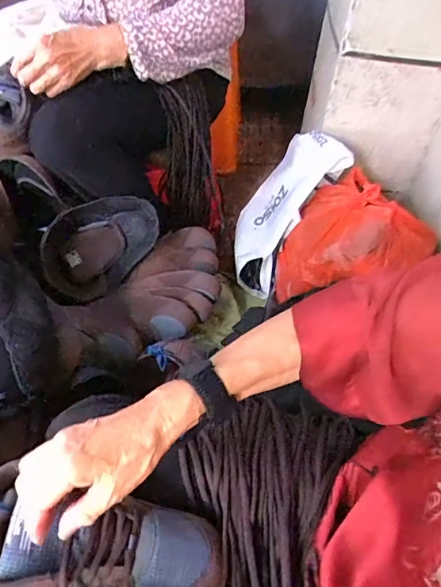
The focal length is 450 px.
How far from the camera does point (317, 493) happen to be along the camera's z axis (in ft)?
1.366

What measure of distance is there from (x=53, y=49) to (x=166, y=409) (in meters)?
0.588

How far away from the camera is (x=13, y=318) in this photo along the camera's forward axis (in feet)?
1.919

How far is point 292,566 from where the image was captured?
1.217ft

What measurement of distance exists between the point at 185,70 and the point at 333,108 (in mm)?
328

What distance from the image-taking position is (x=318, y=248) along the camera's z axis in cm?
87.1

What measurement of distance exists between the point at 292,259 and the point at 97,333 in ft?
1.371

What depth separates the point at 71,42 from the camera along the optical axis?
26.58 inches

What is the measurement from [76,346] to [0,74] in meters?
0.448

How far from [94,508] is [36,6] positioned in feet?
5.642

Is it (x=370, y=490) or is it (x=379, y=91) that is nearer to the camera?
(x=370, y=490)

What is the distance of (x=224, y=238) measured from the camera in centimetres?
116.1

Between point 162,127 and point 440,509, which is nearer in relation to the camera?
point 440,509

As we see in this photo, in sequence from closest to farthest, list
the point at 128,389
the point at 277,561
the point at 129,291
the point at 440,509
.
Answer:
1. the point at 440,509
2. the point at 277,561
3. the point at 128,389
4. the point at 129,291

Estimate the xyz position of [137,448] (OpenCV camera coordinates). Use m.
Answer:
(-0.060, 0.112, 0.317)

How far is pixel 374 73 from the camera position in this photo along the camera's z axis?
2.878 ft

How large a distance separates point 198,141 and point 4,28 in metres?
1.063

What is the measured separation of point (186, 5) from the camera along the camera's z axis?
0.701 m

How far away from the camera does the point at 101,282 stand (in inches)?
34.34

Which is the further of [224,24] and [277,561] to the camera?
[224,24]

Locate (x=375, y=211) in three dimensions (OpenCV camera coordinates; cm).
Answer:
(27.9, -14.8, 81.9)

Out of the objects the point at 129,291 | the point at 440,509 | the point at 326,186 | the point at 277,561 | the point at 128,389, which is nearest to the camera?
the point at 440,509

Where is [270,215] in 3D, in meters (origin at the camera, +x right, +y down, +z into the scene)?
(0.110, -0.172, 1.006)
